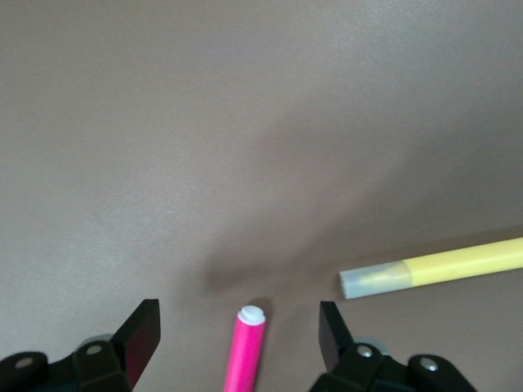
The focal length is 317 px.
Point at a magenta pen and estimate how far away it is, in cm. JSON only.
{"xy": [246, 350], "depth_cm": 17.6}
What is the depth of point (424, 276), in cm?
17.0
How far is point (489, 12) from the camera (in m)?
0.17
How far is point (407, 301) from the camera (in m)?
0.18
